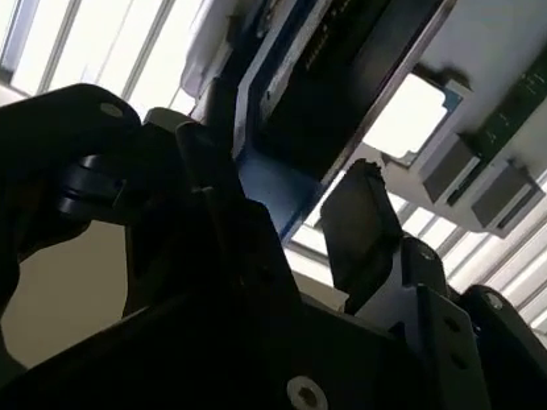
**Question:** the depth at the spot at pixel <421, 201> in inches? Tell me briefly.
**Answer:** The spot at pixel <421, 201> sits about 12.1 inches away.

**Question:** The spot at pixel <425, 23> — depth in inches? Tell me briefly.
**Answer:** 4.1 inches or so.

**Question:** What is the true 3D distance from the spot at pixel <431, 406> to the spot at pixel <472, 65> in inches? Tell me briefly.
**Answer:** They're about 8.9 inches apart.

